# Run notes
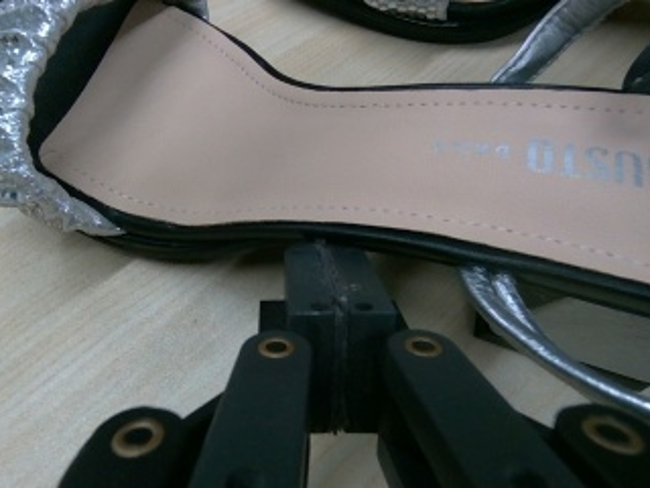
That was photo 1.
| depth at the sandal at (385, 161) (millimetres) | 112 |
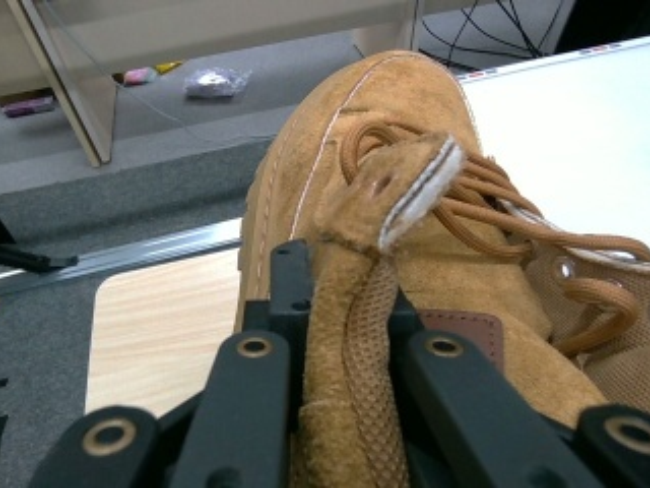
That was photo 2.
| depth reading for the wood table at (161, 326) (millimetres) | 415 |
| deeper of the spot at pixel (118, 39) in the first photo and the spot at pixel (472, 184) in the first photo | spot at pixel (118, 39) in the first photo |
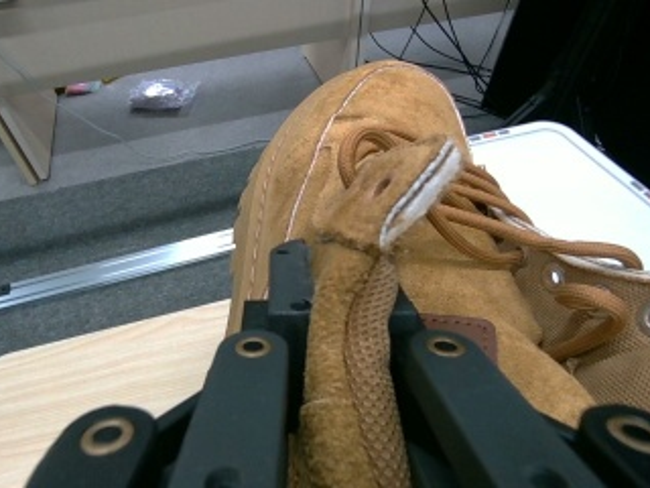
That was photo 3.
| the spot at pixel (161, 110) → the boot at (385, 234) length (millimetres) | 1925 |
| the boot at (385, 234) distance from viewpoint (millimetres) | 82 |
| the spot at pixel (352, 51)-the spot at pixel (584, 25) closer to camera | spot at pixel (584, 25) |
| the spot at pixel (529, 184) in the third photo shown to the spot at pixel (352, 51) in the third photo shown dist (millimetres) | 1391 |
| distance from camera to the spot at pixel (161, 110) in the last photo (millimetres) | 1788 |
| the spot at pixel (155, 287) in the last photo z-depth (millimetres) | 1218 |
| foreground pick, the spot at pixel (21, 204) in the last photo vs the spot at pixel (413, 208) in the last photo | spot at pixel (413, 208) in the last photo |
